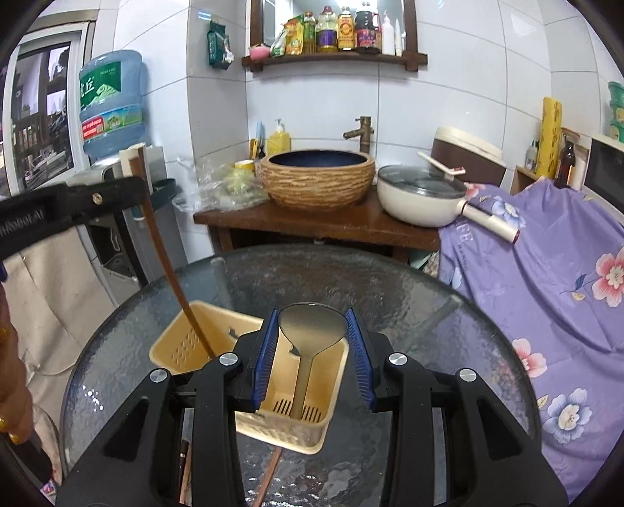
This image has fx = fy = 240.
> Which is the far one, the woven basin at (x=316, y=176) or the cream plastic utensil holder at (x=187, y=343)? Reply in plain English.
Of the two, the woven basin at (x=316, y=176) and the cream plastic utensil holder at (x=187, y=343), the farther is the woven basin.
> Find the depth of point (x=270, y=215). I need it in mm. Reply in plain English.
From the viewpoint of this photo, point (x=270, y=215) is 716 mm away.
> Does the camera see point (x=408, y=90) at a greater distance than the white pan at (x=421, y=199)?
yes
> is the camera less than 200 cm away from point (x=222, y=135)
yes
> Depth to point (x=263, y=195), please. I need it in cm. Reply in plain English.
Looking through the camera, point (x=263, y=195) is about 78 cm away.
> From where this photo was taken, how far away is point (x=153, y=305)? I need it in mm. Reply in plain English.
From the viewpoint of this photo, point (x=153, y=305) is 395 mm away.
